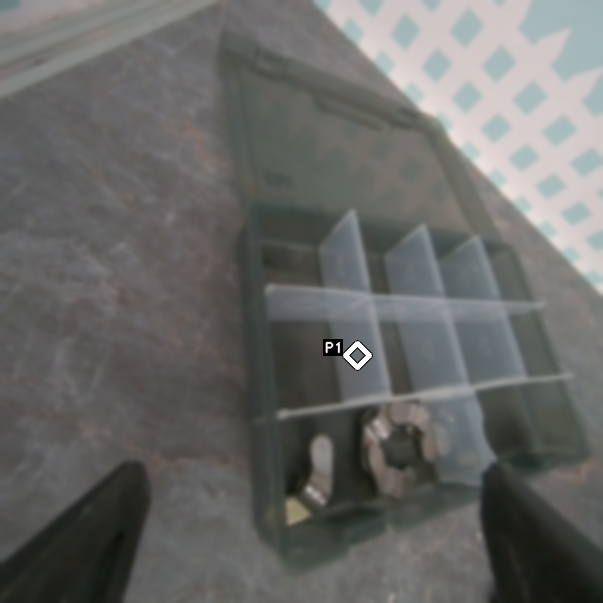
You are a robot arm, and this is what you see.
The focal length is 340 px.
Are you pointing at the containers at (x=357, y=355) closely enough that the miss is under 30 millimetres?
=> Nope
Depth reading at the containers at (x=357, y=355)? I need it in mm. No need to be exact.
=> 234
